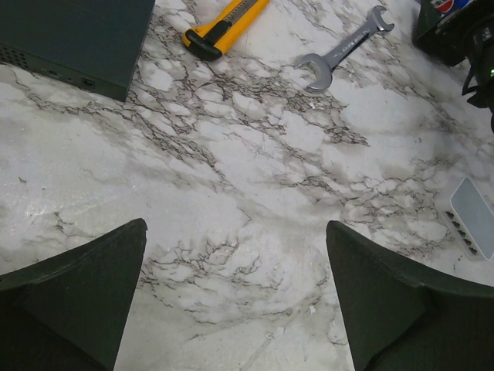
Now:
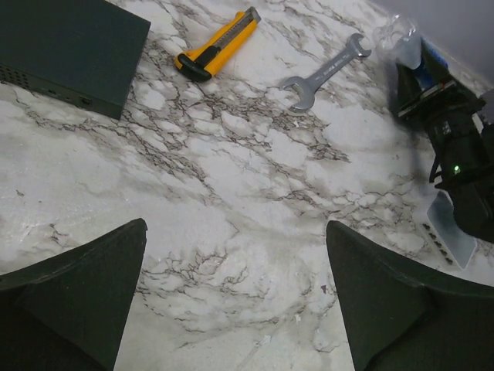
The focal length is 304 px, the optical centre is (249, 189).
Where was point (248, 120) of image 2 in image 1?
[261, 101]
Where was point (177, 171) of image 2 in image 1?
[186, 156]
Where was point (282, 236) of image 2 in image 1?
[297, 225]
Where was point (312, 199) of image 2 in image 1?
[329, 185]
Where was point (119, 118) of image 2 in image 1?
[124, 100]
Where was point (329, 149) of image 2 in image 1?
[347, 132]
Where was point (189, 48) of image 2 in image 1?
[198, 23]
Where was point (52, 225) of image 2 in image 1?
[56, 213]
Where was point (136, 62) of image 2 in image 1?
[141, 40]
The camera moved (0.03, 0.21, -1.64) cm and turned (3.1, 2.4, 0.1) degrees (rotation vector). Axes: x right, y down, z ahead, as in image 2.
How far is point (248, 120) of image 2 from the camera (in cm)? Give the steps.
Same point in image 1: (261, 101)
Lens distortion: small
With the camera's turn undone = (261, 101) rotated by (-3.1, -2.4, -0.1) degrees = (248, 119)
Disparity in y = 119 - 120 = -1 px, too small to triangulate
Depth by eye ≈ 34.5 cm
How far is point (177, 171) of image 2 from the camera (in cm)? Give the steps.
Same point in image 1: (186, 156)
Lens distortion: small
With the camera's turn undone = (186, 156) rotated by (-3.1, -2.4, -0.1) degrees = (173, 172)
Disparity in x = 173 - 177 = -4 px, too small to triangulate
Depth by eye ≈ 29.0 cm
